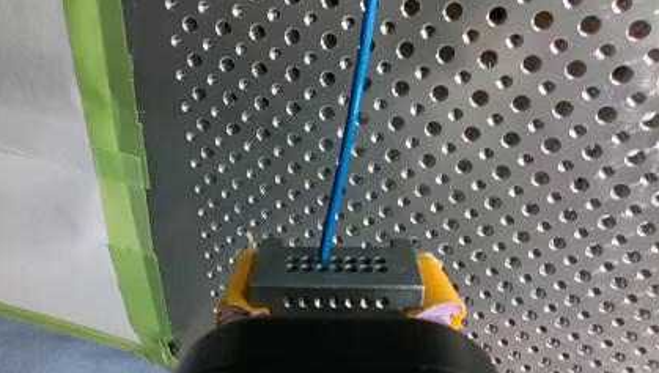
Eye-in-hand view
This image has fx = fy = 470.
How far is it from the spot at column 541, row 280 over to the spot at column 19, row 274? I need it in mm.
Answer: 460 mm
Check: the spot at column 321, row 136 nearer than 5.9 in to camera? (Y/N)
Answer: N
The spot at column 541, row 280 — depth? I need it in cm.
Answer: 29 cm
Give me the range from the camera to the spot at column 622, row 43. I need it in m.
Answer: 0.21 m
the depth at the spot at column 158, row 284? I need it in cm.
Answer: 40 cm
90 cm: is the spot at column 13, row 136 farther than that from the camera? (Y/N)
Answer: N
